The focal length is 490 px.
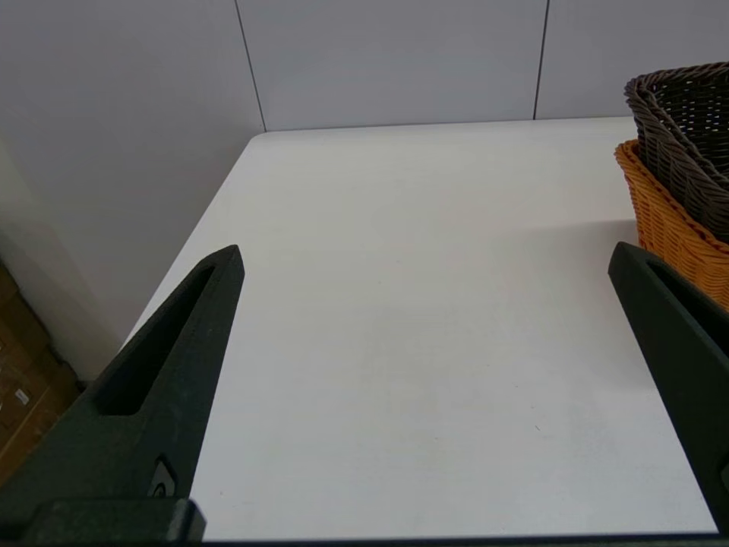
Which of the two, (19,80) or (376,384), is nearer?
(376,384)

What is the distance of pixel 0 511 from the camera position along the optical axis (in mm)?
63

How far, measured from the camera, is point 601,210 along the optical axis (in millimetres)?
507

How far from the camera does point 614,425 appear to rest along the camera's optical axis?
0.317 m

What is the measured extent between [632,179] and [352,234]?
0.264 meters

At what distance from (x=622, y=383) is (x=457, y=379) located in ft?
0.392

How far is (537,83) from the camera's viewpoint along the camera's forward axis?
2.137 ft

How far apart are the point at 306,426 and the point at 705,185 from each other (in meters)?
0.316

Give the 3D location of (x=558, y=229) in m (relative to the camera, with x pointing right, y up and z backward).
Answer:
(0.198, 0.045, -0.487)

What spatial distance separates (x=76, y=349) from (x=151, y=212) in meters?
0.456

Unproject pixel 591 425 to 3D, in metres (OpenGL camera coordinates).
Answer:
(0.153, -0.103, -0.319)

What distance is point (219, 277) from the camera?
0.109 metres

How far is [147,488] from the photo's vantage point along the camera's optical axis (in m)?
0.072

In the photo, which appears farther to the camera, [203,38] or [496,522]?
[203,38]

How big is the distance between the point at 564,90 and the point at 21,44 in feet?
2.364

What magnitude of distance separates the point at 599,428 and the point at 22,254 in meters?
0.976

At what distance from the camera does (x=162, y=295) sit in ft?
1.489

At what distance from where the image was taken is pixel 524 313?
403 mm

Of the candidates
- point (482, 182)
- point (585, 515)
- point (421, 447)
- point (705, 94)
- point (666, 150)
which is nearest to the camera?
point (585, 515)

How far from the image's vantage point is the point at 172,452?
0.265 ft

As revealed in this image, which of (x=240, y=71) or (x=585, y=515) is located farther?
(x=240, y=71)

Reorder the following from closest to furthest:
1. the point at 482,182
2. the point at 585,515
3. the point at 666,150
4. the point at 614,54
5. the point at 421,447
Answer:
1. the point at 585,515
2. the point at 421,447
3. the point at 666,150
4. the point at 482,182
5. the point at 614,54

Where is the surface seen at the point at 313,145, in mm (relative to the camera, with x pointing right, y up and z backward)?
(-68, 172, -669)
